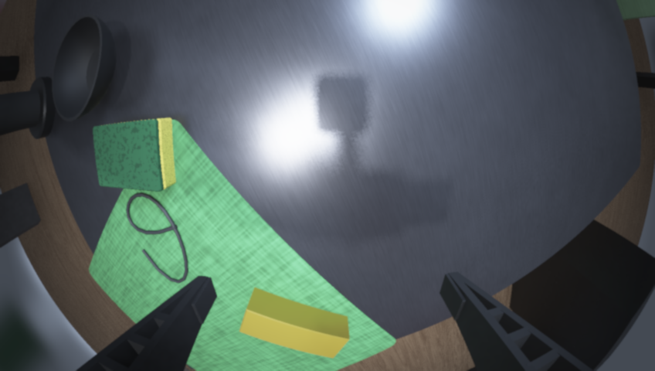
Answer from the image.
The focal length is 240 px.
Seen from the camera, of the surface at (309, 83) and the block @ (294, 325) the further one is the block @ (294, 325).
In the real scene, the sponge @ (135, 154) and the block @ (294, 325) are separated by 20.6 centimetres, point to point.
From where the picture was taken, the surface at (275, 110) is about 17.3 centimetres away.
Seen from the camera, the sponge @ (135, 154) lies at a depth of 15.4 centimetres.
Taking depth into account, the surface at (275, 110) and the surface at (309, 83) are 3.3 centimetres apart.
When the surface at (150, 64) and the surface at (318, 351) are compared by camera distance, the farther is the surface at (318, 351).
